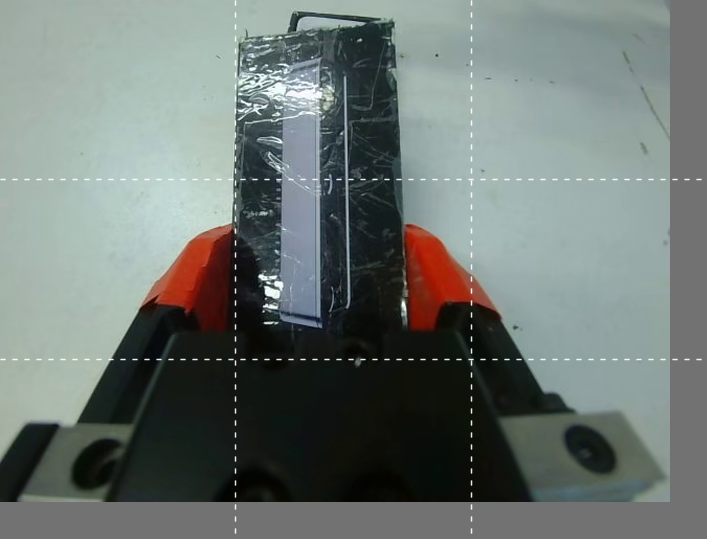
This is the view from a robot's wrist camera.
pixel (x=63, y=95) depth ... 181 millimeters
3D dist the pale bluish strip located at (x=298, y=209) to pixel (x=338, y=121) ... 36 millimeters
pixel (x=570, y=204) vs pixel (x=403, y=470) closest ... Pixel (x=403, y=470)
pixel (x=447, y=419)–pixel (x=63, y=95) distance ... 247 millimeters
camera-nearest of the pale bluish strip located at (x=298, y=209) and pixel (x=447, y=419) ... Pixel (x=447, y=419)
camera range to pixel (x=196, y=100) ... 179 millimeters
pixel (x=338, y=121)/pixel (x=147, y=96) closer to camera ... Pixel (x=338, y=121)
